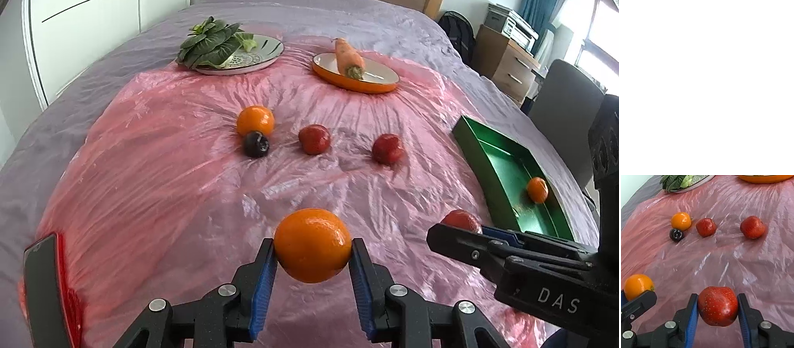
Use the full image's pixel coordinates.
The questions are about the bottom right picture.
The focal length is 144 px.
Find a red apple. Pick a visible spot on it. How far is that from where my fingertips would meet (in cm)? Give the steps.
Where the fingertips would meet: at (718, 300), depth ≈ 12.9 cm
Red apple: at (717, 306), depth ≈ 9.6 cm
Ahead = object depth - fingertip depth = 9.6 - 12.9 = -3.3 cm
Right of the fingertips ≈ -0.1 cm
Down from the fingertips ≈ -0.5 cm
Straight-line distance = √(ahead² + right² + down²) = √((-3.3)² + (-0.1)² + (-0.5)²) = 3.3 cm
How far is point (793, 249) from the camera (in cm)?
16.2
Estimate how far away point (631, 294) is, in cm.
13.2
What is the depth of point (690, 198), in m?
0.328
